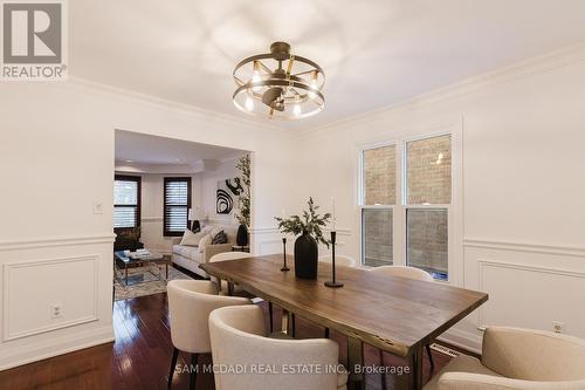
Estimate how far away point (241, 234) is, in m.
5.125
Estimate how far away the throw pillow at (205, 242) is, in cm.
527.7
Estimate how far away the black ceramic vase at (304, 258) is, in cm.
205.1
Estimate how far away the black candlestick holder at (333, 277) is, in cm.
187.0
